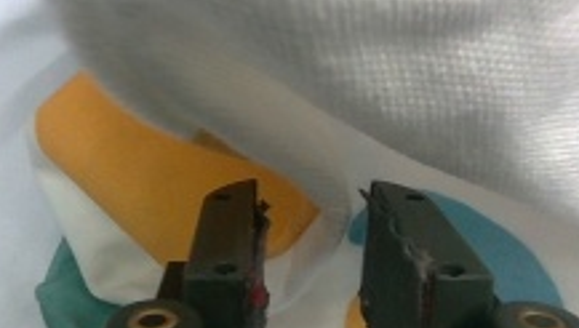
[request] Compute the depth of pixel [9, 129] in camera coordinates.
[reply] About 238 millimetres.
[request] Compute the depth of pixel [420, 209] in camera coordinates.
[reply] About 96 millimetres.
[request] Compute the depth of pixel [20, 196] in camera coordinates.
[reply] About 217 millimetres.
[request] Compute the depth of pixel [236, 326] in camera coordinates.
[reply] About 75 millimetres.
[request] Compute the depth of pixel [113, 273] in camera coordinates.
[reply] About 176 millimetres.
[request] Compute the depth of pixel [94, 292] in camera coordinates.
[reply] About 175 millimetres.
